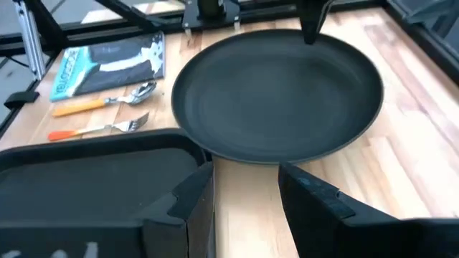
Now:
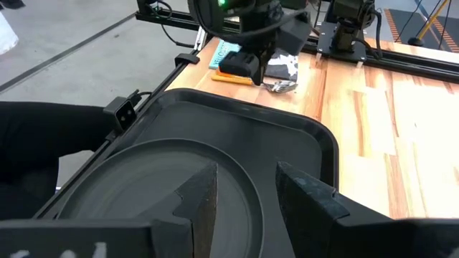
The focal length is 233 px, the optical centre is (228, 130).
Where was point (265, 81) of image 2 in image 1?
[124, 93]
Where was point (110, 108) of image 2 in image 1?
out of view
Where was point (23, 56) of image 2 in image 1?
out of view
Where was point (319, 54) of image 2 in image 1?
[188, 30]
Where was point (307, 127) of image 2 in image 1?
[176, 142]
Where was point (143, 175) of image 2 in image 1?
out of view
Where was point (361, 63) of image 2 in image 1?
[237, 24]
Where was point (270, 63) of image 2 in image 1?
[129, 65]
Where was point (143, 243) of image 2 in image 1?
on the gripper
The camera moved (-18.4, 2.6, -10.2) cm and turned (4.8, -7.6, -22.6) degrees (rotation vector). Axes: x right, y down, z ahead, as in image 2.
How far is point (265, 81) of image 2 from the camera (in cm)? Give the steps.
Match in image 1: (124, 93)
Lens distortion: small
Corrected for the turn = (124, 93) rotated by (-4.8, 7.6, 22.6) degrees = (177, 84)
Shift in x = 177 - 265 = -88 px
Pixels from centre = 177 - 228 = -51 px
Depth = (focal length * move right - pixels from centre * move ahead) / shift = (233 * (-18.4) - (-51) * (-10.2)) / (-88) = (-4287.2 - 520.2) / (-88) = -4807.4 / (-88) = 54.6 cm
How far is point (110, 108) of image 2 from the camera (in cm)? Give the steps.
Match in image 1: out of view, so can't triangulate
Depth ~ 40.0 cm
